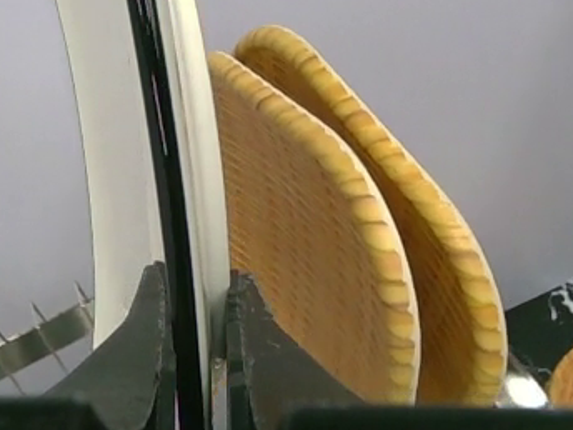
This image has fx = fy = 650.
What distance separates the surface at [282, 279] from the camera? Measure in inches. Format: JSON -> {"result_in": 11.8}
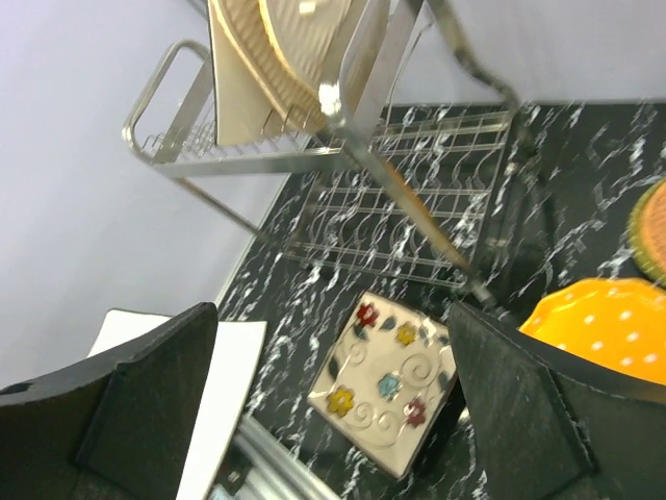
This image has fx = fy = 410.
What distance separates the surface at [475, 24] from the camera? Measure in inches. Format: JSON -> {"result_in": 23.3}
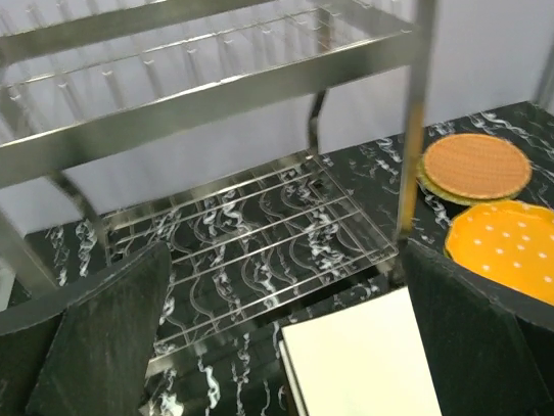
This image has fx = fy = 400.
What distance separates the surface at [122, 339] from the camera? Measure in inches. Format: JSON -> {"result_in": 4.2}
